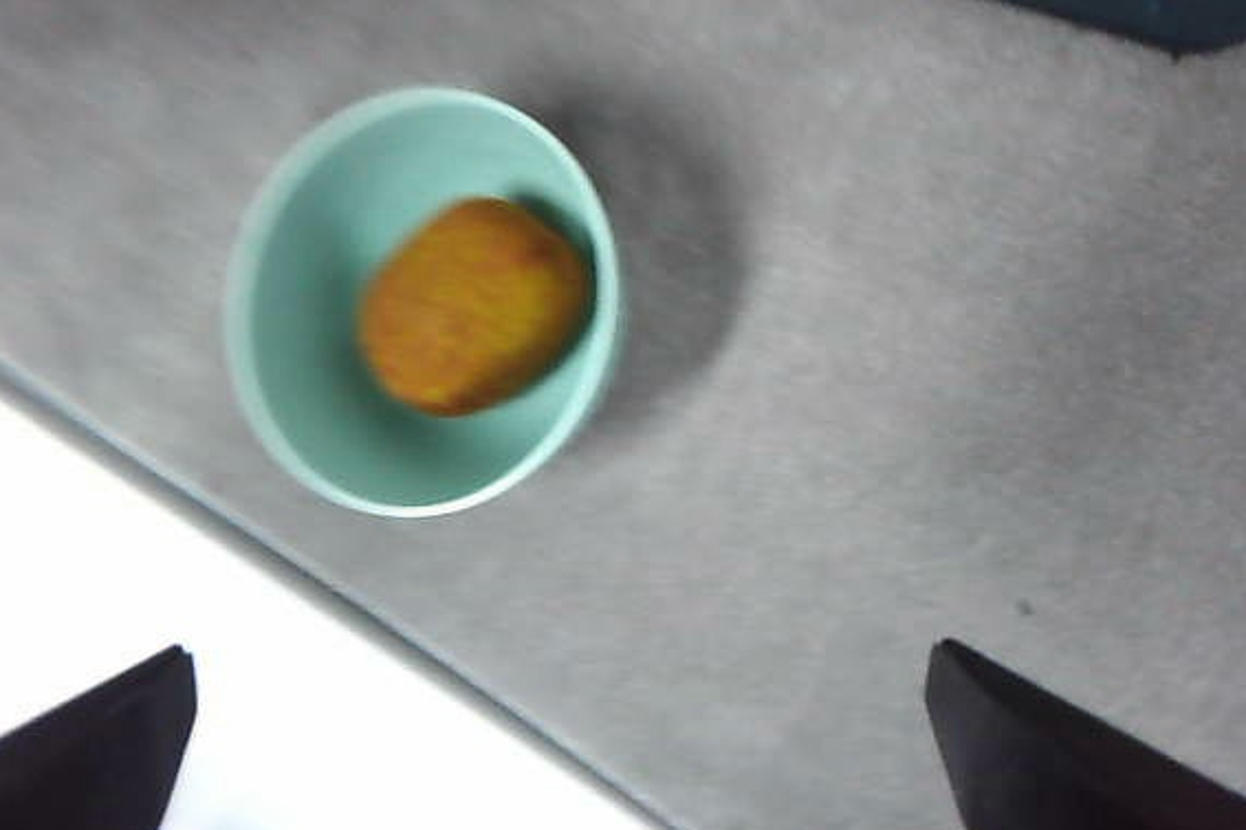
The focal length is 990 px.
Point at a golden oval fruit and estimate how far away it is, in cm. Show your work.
Location: (474, 304)
Edge pixels: (387, 392), (553, 227)
Size in pixels = √((553 − 387)² + (392 − 227)²) = 234 px
True size ≈ 6.9 cm
Distance = focal length × true size ÷ size in pixels = 990 × 6.9 ÷ 234 = 29.2 cm
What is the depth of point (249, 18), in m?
0.368
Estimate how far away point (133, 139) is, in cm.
38.5
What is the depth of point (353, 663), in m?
0.346
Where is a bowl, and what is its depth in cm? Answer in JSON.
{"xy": [291, 381], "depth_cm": 30.4}
